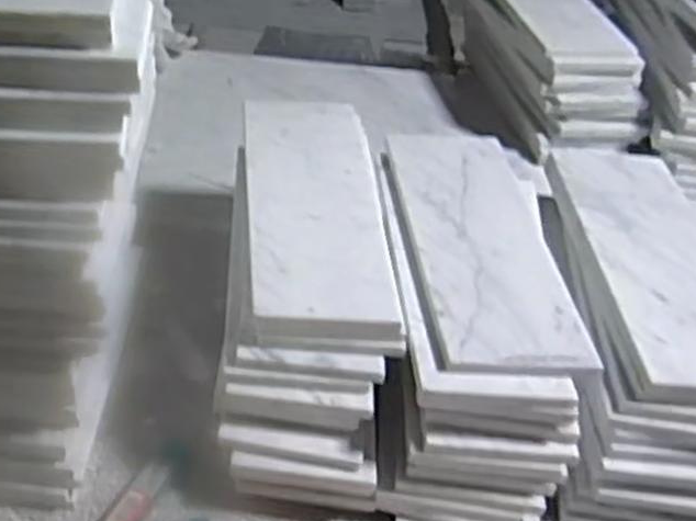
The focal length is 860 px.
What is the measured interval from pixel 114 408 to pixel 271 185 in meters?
0.22

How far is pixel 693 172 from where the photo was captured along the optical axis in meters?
1.04

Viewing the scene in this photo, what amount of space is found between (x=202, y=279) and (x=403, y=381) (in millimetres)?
247

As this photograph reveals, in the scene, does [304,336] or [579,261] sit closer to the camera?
[304,336]

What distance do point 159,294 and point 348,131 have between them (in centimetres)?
22.0

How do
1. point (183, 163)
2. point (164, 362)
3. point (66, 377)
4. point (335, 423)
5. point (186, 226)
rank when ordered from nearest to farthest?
1. point (66, 377)
2. point (335, 423)
3. point (164, 362)
4. point (186, 226)
5. point (183, 163)

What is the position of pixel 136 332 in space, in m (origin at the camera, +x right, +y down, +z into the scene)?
(-0.178, 0.060, 0.709)

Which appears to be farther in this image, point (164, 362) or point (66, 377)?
point (164, 362)

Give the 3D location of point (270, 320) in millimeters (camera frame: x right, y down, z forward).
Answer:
(-53, 41, 583)

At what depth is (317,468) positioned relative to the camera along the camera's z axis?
0.60 metres

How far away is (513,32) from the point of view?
106.9cm

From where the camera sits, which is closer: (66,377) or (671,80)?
(66,377)

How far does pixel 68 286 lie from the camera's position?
19.31 inches

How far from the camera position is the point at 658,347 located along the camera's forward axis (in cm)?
64.5

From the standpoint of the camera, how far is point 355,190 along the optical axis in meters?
0.73

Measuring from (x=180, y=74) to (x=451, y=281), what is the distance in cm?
59.5

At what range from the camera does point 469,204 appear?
742 millimetres

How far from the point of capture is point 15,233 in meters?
0.47

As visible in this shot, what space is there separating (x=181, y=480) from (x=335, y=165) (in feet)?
0.98

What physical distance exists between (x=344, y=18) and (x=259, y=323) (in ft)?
5.22

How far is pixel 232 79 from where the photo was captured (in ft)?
3.71

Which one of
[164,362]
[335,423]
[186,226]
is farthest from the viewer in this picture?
[186,226]

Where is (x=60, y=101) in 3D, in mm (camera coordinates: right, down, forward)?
(-150, -83, 446)
